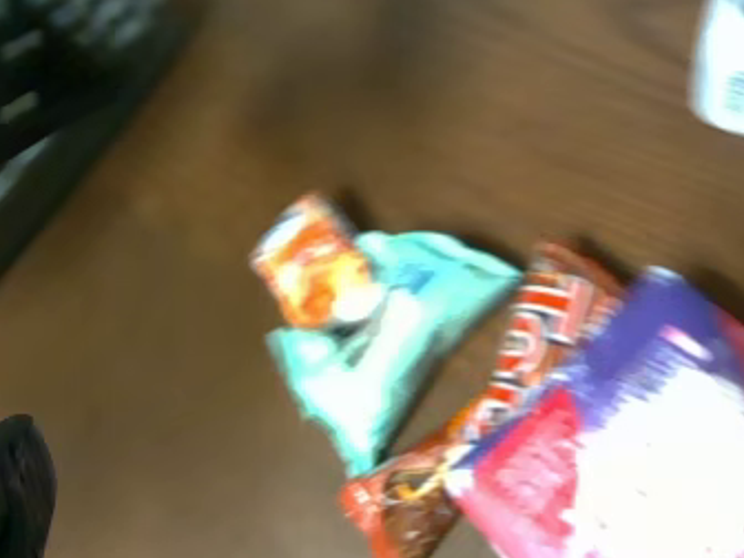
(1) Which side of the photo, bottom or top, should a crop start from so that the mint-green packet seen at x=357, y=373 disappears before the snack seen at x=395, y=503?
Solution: top
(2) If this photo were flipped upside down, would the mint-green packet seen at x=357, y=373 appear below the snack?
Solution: yes
